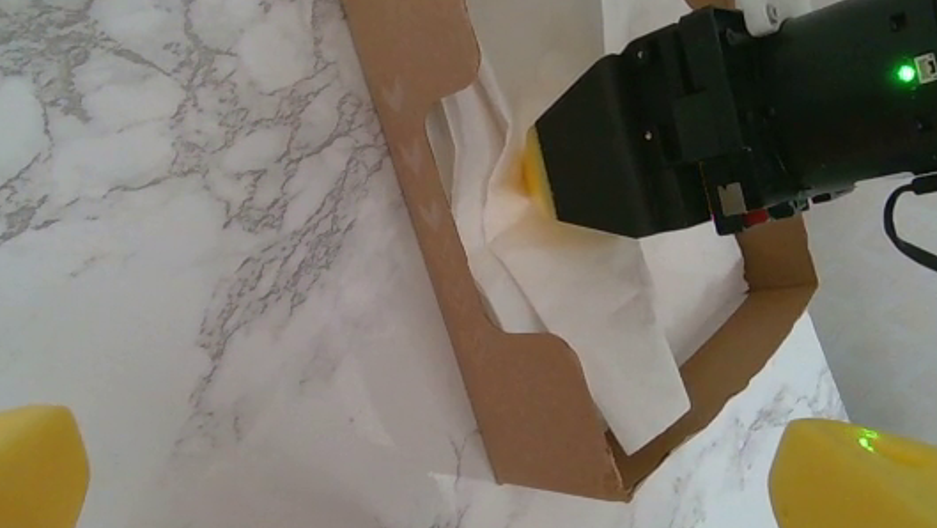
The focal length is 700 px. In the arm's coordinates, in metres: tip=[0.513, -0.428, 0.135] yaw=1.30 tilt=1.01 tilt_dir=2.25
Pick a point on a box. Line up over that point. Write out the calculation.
Box: at (549, 440)
Where the gripper would land: (126, 424)
Gap right in the image ~ 0.130 m
Gap up in the image ~ -0.004 m
Image right, in the arm's axes = (cos(yaw), sin(yaw)) = (cos(1.30), sin(1.30)) = (0.267, 0.964)
Image up, in the arm's axes = (-sin(yaw), cos(yaw)) = (-0.964, 0.267)
Move = gap right * image right + gap up * image up = 0.130 * (0.267, 0.964) + (-0.004) * (-0.964, 0.267) = (0.039, 0.124) m
Goal = tip + move = (0.513, -0.428) + (0.039, 0.124) = (0.552, -0.304) m
Distance to move = sqrt(0.039**2 + 0.124**2) = 0.130 m
Lined up before the move (within 0.02 m)? 0.130 >= 0.02, so no
